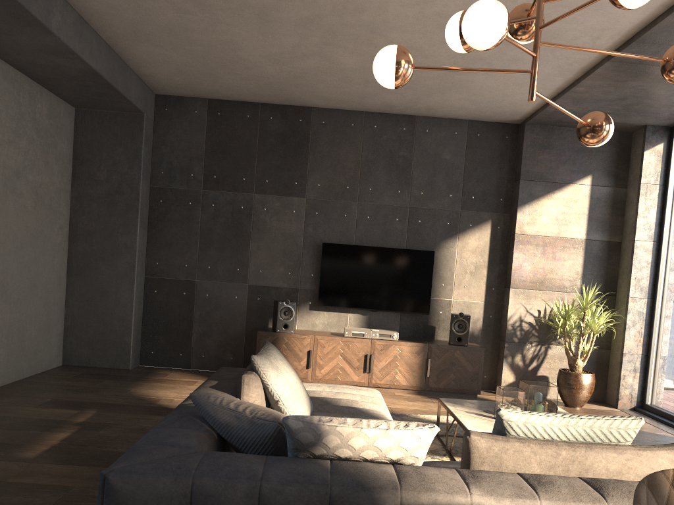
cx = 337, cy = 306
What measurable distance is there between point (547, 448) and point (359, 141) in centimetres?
511

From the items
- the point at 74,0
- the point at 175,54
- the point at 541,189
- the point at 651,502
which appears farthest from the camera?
the point at 541,189

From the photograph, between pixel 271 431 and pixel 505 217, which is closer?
pixel 271 431

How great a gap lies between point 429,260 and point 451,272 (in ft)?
1.01

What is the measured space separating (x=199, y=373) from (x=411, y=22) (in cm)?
415

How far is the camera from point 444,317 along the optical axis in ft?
21.8

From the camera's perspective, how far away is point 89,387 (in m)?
5.34

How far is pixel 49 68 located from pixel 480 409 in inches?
176

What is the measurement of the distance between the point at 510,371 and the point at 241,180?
3699mm

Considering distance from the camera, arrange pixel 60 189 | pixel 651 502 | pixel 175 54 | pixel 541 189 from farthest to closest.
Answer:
1. pixel 541 189
2. pixel 60 189
3. pixel 175 54
4. pixel 651 502

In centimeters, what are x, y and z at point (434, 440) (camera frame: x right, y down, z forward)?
(73, 101, 436)

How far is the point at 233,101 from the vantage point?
255 inches

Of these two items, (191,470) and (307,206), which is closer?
(191,470)

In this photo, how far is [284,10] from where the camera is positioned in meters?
4.14

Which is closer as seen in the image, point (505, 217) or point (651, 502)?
point (651, 502)

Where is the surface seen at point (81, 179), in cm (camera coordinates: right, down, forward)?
(-273, -135, 620)

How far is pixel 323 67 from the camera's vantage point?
5228 mm

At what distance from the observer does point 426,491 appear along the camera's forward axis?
5.77 feet

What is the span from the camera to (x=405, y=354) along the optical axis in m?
6.14

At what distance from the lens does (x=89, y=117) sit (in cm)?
617

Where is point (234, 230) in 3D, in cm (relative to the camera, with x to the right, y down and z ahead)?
(-115, -85, 656)

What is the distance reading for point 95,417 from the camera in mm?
4373

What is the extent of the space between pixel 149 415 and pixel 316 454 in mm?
2991
